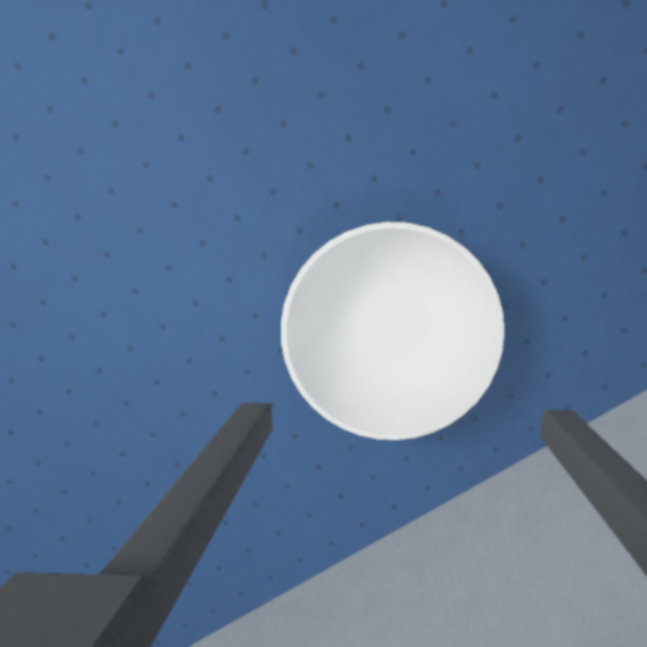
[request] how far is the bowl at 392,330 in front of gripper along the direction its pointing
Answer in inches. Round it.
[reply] The approach depth from the fingertips to the bowl is about 6 inches.
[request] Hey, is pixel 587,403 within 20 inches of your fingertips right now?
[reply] yes
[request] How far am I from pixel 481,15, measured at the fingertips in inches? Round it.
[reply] Pixel 481,15 is located 10 inches from the end effector's fingertips.
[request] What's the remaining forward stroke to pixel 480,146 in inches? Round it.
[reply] The gripper's remaining advance to be level with pixel 480,146 is 6 inches.
